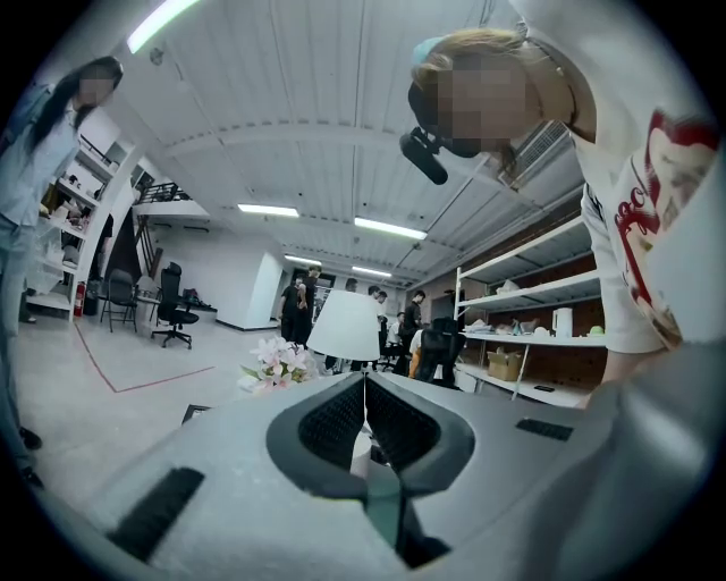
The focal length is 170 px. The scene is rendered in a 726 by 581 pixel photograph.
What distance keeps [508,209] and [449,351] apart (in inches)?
96.72

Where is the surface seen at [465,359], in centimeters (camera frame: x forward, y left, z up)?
(239.0, -161.6, -110.2)

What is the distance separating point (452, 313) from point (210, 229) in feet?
24.869

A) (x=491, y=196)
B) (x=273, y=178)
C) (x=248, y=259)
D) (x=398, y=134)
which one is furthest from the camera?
(x=248, y=259)

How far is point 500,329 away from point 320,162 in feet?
10.827

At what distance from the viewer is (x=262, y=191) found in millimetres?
2788

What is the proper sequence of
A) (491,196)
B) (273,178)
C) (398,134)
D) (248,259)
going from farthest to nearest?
(248,259) → (273,178) → (491,196) → (398,134)

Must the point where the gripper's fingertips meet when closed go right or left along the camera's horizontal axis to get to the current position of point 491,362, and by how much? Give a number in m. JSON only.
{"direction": "right", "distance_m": 1.323}

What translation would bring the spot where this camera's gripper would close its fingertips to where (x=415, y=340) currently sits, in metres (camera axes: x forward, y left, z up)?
(2.061, -0.677, -0.623)

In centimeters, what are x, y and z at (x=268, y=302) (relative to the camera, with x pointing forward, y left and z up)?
(546.8, 331.3, -42.7)

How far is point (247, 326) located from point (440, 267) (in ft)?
19.520

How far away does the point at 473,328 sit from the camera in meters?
2.016

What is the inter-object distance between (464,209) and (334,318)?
3066 millimetres

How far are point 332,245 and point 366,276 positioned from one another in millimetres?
1601

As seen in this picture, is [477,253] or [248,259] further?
[248,259]

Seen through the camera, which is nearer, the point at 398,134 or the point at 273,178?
the point at 398,134

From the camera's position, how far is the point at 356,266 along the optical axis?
214.12 inches

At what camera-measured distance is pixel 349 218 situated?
3441 mm

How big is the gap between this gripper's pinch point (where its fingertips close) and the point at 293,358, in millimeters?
359

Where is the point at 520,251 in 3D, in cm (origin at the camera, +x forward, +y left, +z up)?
(139.6, -162.1, 40.4)

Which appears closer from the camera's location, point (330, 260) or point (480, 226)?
point (480, 226)

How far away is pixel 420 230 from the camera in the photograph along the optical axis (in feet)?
8.877

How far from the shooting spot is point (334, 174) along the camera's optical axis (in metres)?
2.311

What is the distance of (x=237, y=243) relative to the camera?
15.257 feet

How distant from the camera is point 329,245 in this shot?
4981mm

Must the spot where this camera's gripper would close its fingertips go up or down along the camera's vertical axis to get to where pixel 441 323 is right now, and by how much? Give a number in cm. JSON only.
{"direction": "down", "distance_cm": 34.3}

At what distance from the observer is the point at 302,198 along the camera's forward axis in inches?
116.63
